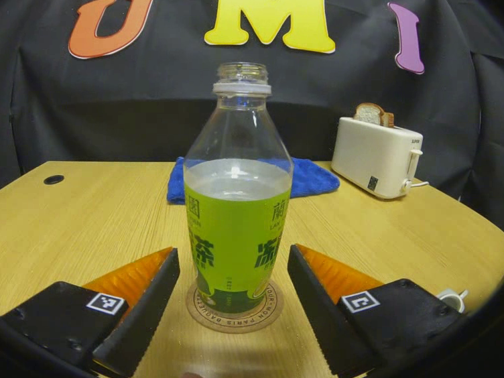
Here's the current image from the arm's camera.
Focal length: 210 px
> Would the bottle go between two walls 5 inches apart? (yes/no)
yes
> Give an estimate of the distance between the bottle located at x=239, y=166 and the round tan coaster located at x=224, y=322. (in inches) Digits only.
5.5
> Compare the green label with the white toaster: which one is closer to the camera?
green label
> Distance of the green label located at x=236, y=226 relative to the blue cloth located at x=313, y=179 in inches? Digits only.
12.6
